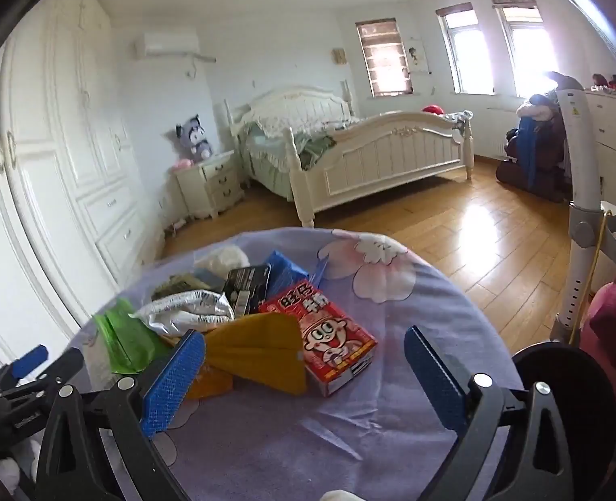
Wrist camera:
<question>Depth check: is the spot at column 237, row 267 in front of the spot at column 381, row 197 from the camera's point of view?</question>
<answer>Yes</answer>
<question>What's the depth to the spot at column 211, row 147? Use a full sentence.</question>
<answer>Looking through the camera, the spot at column 211, row 147 is about 2.48 metres away.</answer>
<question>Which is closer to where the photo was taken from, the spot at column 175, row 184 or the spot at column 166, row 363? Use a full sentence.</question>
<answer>Of the spot at column 175, row 184 and the spot at column 166, row 363, the camera is closer to the spot at column 166, row 363.</answer>
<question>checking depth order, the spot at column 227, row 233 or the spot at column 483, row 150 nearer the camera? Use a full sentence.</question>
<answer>Between the spot at column 483, row 150 and the spot at column 227, row 233, the nearer to the camera turns out to be the spot at column 227, row 233.</answer>
